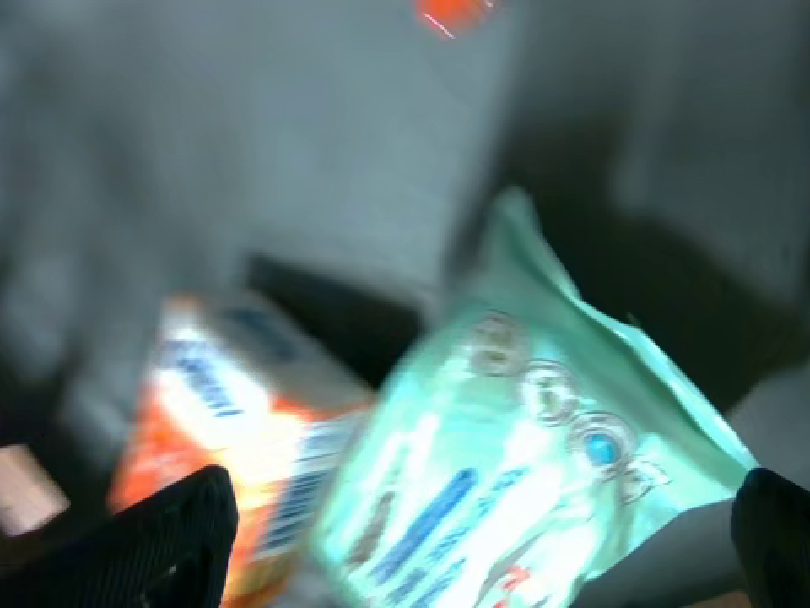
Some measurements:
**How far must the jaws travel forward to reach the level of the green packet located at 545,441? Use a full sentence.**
The approach depth from the fingertips to the green packet located at 545,441 is about 1.1 in.

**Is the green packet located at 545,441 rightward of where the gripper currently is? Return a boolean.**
True

